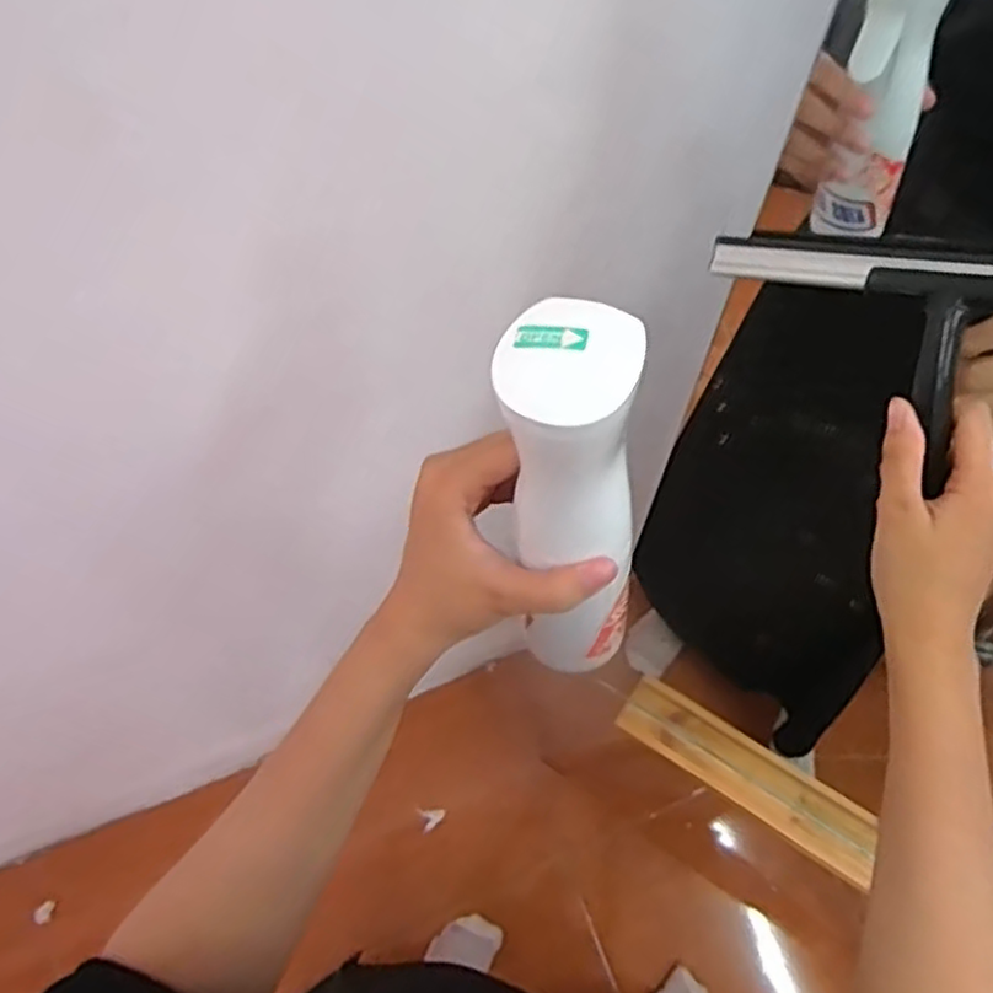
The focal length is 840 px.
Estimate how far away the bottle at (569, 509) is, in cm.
35.2
